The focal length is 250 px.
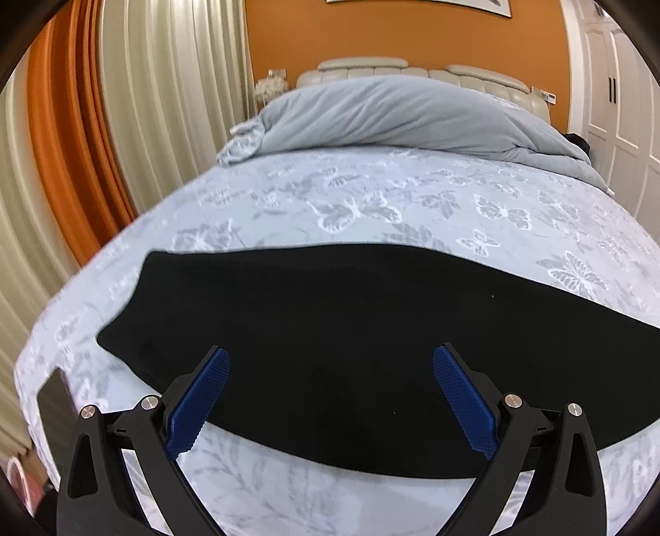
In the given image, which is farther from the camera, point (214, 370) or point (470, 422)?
point (214, 370)

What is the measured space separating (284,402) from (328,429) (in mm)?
38

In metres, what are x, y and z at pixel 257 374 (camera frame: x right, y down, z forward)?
(-0.060, 0.077, 0.190)

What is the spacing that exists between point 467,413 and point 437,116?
856 millimetres

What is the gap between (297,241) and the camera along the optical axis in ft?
1.156

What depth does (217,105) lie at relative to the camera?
4.492ft

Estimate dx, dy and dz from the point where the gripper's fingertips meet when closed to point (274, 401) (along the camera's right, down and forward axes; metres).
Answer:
(-0.042, 0.058, 0.041)

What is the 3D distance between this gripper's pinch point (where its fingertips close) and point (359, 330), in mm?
86

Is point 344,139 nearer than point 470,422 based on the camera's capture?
No

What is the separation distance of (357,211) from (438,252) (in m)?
0.182

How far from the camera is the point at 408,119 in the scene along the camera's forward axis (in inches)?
26.59

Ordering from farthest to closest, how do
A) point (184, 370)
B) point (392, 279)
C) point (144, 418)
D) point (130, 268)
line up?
point (130, 268)
point (392, 279)
point (184, 370)
point (144, 418)

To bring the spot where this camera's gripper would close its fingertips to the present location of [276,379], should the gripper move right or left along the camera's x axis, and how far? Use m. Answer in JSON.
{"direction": "left", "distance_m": 0.043}

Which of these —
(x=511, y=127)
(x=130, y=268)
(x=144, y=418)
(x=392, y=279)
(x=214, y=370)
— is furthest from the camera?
(x=511, y=127)

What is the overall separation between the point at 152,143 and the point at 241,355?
145.9 cm

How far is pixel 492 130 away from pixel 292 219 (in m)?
0.772

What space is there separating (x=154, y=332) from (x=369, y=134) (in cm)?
80.5

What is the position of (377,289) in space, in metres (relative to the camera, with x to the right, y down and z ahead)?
(0.044, 0.011, 0.242)

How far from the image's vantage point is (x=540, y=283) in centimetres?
23.1

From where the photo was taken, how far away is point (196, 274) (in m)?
0.282

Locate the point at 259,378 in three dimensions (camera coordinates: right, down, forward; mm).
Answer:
(-57, 80, 187)

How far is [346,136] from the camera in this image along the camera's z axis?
29.57 inches

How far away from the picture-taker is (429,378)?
0.174 m

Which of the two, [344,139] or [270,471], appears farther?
[344,139]

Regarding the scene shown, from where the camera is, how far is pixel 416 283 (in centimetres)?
24.5

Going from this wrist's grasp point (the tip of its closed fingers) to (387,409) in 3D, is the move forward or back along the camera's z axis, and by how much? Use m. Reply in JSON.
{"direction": "forward", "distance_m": 0.030}

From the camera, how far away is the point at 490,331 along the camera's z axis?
197 mm
